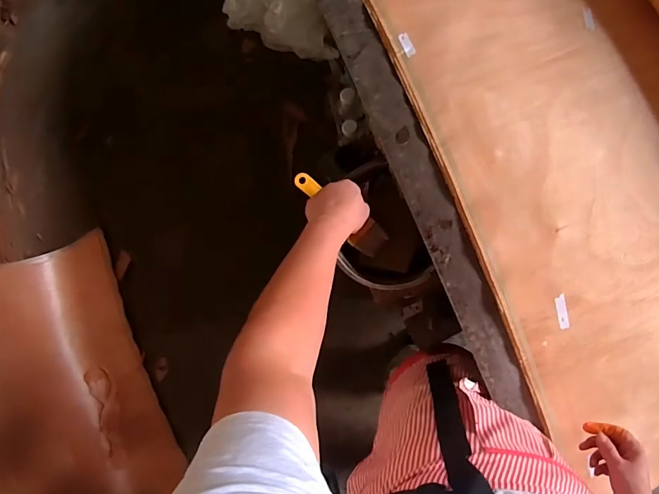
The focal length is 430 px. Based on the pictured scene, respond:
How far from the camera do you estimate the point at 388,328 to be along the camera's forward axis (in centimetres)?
123.6

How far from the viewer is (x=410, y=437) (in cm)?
46.6

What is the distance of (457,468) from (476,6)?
0.59 meters

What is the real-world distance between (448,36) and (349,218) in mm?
291

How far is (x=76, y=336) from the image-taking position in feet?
4.66

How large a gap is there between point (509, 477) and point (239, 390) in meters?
0.26

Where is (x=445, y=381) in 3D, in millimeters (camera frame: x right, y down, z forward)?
(152, 179, 544)

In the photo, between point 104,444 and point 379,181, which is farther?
point 104,444

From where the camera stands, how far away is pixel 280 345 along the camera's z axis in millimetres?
357

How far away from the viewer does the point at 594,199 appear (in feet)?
1.59

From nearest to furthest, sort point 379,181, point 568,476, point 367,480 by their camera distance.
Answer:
point 568,476 < point 367,480 < point 379,181

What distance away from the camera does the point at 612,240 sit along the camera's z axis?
478 millimetres

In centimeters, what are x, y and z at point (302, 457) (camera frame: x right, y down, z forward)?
(-2.2, 12.7, 24.5)

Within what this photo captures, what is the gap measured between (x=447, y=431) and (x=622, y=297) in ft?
0.97

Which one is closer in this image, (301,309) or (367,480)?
(301,309)

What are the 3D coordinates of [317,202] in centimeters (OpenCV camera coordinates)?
(-1.6, -5.6, 55.4)

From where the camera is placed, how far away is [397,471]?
413 mm

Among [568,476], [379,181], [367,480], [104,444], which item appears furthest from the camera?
[104,444]

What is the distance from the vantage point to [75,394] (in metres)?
1.41

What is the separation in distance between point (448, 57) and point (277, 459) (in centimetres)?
52.1

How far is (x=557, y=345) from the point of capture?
0.49m

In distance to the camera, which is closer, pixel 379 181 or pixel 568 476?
pixel 568 476

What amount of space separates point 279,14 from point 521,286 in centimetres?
109.3
